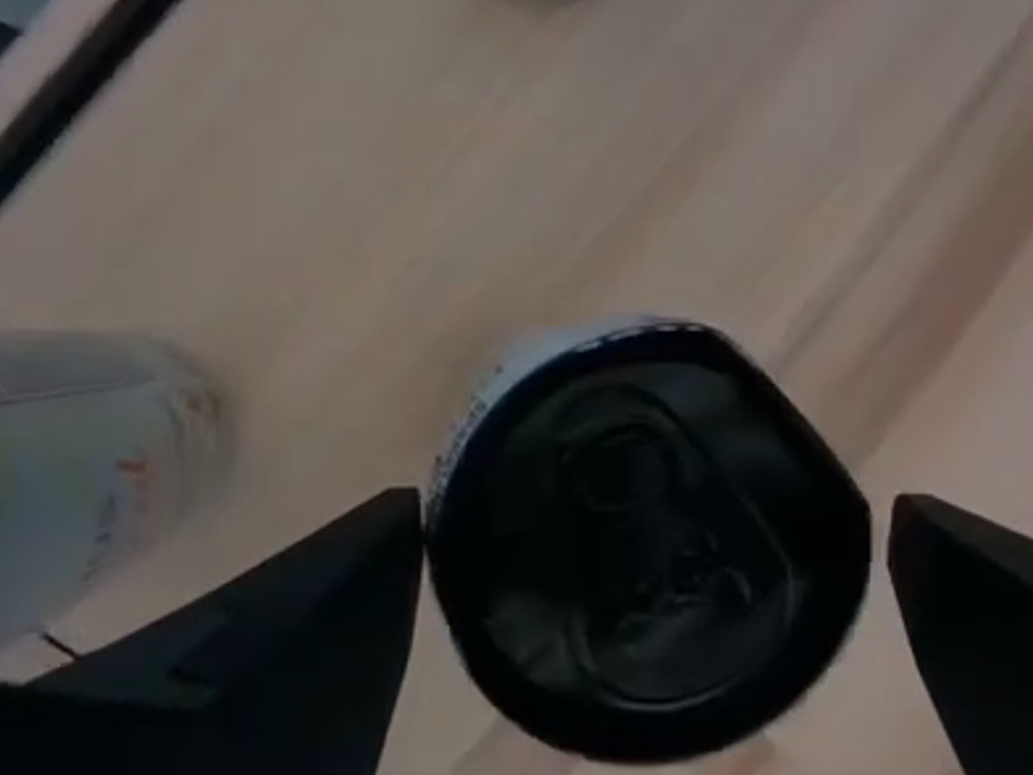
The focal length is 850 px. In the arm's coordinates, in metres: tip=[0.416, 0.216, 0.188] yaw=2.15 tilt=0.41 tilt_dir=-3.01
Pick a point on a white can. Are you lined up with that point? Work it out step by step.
White can: at (27, 440)
Where the gripper would land: (680, 540)
Offset right in the picture ~ -0.089 m
Offset up in the picture ~ 0.013 m
Picture right, in the arm's axes = (cos(yaw), sin(yaw)) = (cos(2.15), sin(2.15)) = (-0.547, 0.837)
Picture up, in the arm's axes = (-sin(yaw), cos(yaw)) = (-0.837, -0.547)
Move = offset right * picture right + offset up * picture up = -0.089 * (-0.547, 0.837) + 0.013 * (-0.837, -0.547) = (0.038, -0.082) m
Goal = tip + move = (0.416, 0.216) + (0.038, -0.082) = (0.454, 0.134) m
Distance to move = sqrt(0.038**2 + (-0.082)**2) = 0.090 m
Lined up (within 0.02 m)? 0.090 >= 0.02, so no
